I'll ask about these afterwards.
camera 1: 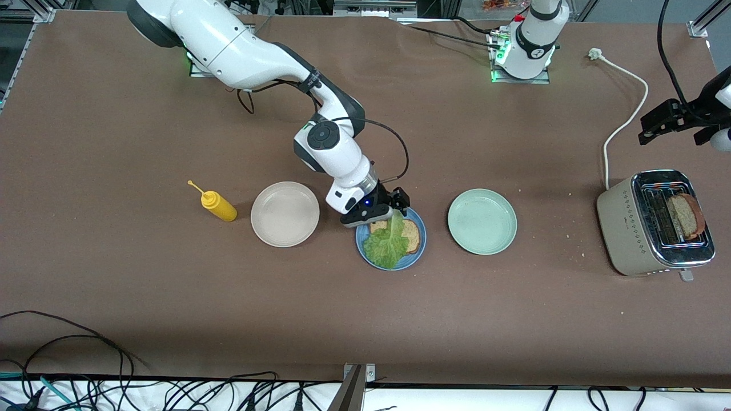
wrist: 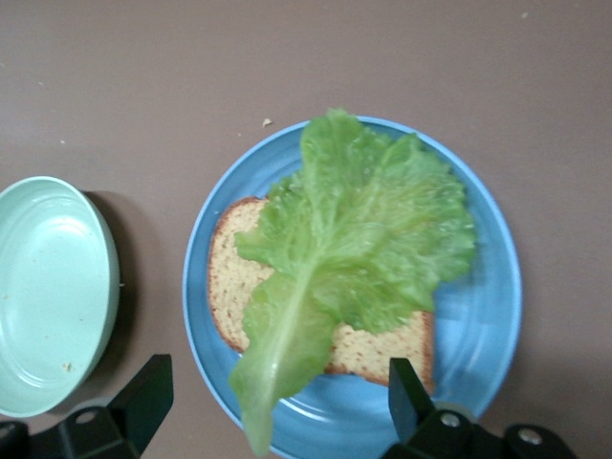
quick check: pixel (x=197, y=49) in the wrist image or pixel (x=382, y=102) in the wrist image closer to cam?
Pixel (x=382, y=102) in the wrist image
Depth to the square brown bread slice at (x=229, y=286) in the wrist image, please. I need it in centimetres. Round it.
Around 23 cm
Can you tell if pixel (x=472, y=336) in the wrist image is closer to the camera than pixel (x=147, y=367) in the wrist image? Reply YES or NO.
NO
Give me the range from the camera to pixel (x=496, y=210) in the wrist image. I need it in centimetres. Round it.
Around 18 cm
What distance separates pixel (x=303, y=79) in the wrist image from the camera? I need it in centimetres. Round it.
Around 27 cm
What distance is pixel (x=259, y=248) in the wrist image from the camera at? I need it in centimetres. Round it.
Around 21 cm
